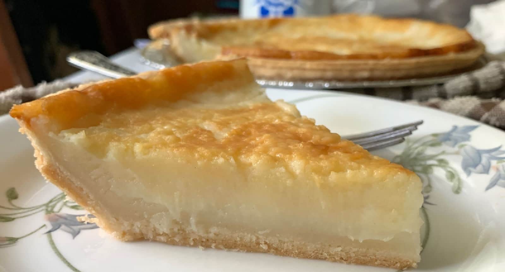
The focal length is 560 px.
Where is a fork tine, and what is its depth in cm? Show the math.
Position in the image: (383, 131)
Edges: (342, 137), (422, 122)
Size in pixels = sqrt((422 - 342)^2 + (137 - 122)^2) = 81 px
True size: about 3.3 cm
Depth = focal length * true size / size in pixels = 560 * 3.3 / 81 = 22.8 cm
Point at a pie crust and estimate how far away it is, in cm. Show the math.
Position in the image: (325, 47)
Edges: (151, 37), (482, 52)
Size in pixels = sqrt((482 - 151)^2 + (52 - 37)^2) = 331 px
True size: about 20.4 cm
Depth = focal length * true size / size in pixels = 560 * 20.4 / 331 = 34.5 cm
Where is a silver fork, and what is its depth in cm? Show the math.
Position in the image: (383, 136)
Edges: (343, 138), (421, 123)
Size in pixels = sqrt((421 - 343)^2 + (138 - 123)^2) = 79 px
True size: about 3.3 cm
Depth = focal length * true size / size in pixels = 560 * 3.3 / 79 = 23.4 cm
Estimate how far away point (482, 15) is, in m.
0.408
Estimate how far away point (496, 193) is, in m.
0.199
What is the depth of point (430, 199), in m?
0.207
